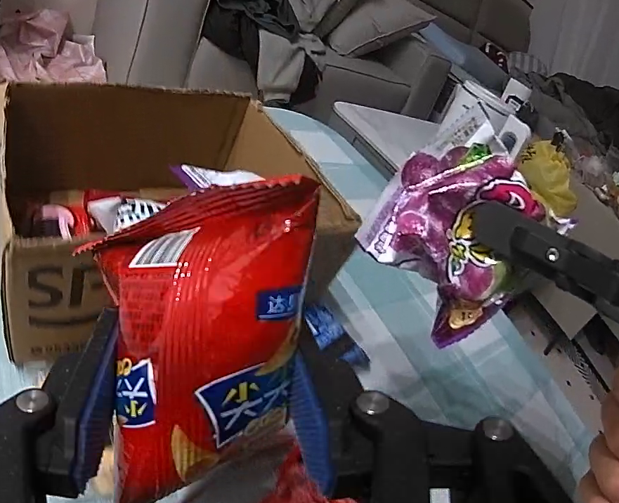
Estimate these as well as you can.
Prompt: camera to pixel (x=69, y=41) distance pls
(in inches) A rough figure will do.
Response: Around 55 in.

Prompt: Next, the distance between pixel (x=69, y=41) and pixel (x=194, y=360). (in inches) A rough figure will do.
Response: Roughly 72 in in a straight line.

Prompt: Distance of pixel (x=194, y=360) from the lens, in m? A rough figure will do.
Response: Around 0.09 m.

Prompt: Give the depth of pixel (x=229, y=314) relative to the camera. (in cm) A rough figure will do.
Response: Roughly 10 cm.

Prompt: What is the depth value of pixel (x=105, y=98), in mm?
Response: Roughly 266 mm.

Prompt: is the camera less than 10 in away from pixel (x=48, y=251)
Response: yes

